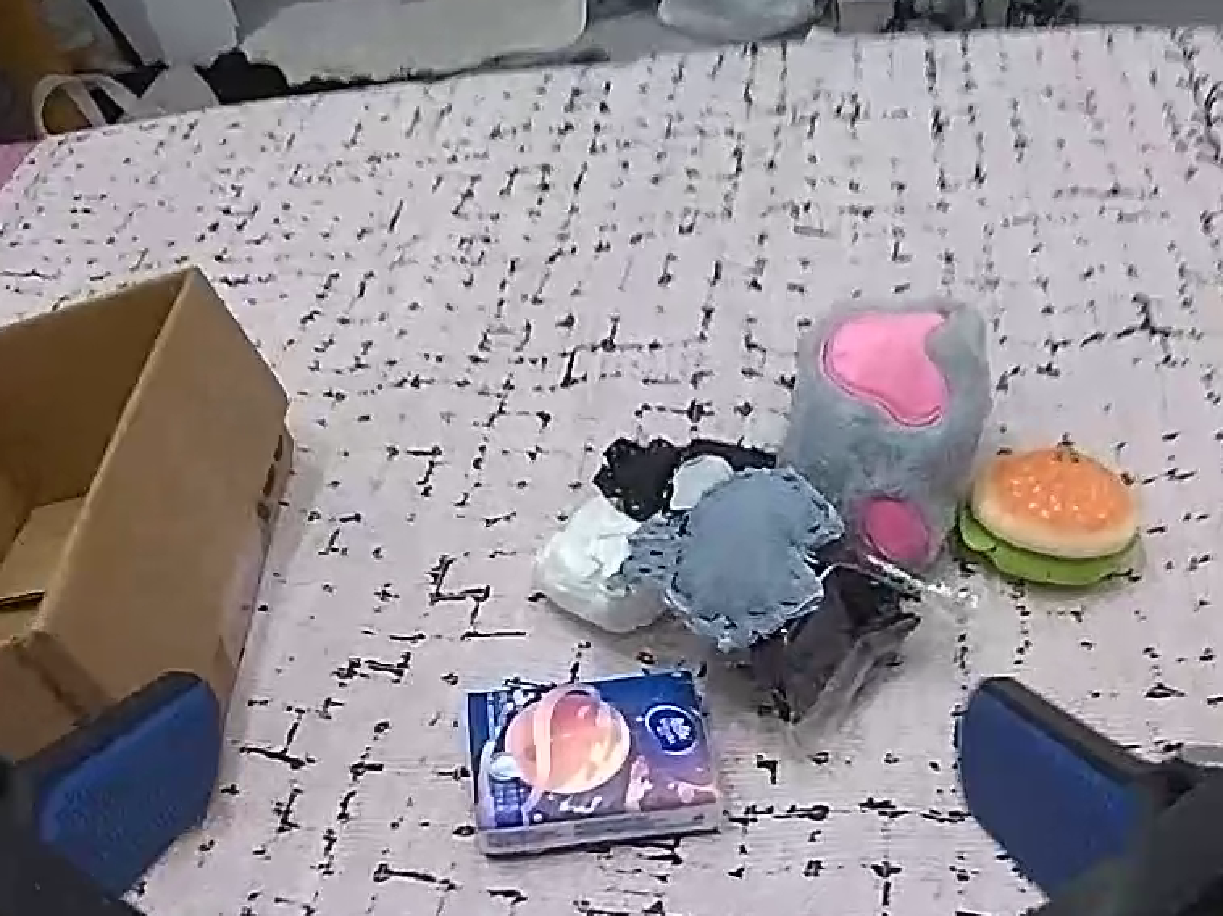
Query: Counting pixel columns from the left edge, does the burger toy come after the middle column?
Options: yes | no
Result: yes
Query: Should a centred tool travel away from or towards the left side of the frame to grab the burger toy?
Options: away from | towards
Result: away from
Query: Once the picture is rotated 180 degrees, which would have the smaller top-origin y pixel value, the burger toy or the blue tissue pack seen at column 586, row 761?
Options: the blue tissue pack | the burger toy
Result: the blue tissue pack
